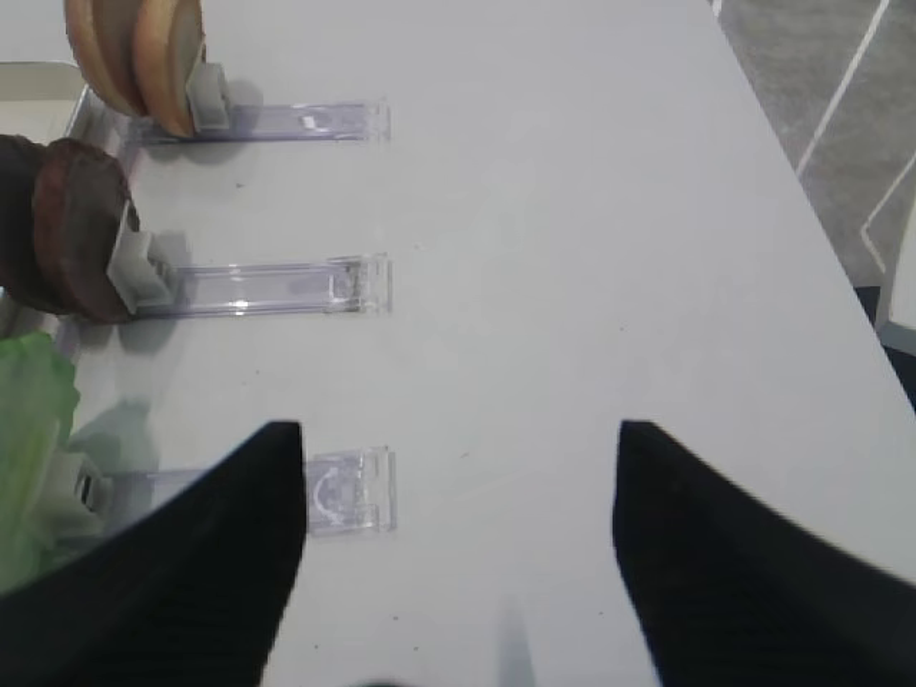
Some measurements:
fingertip-to-lettuce @ [29, 442] distance: 19.4 cm
